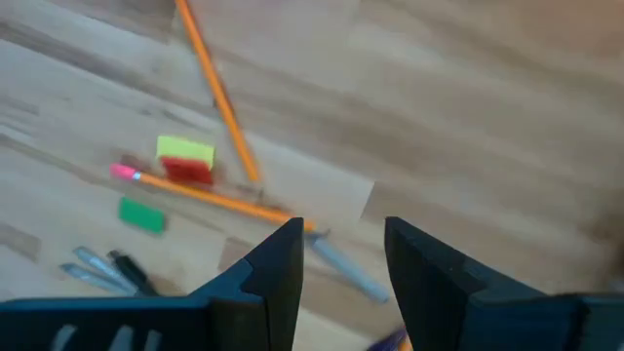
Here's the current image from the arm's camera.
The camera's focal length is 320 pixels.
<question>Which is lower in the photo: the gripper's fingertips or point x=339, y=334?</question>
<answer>point x=339, y=334</answer>
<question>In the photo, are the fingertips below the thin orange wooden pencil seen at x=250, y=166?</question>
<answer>yes</answer>
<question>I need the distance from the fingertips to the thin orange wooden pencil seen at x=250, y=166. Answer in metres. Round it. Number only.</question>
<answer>0.16</answer>
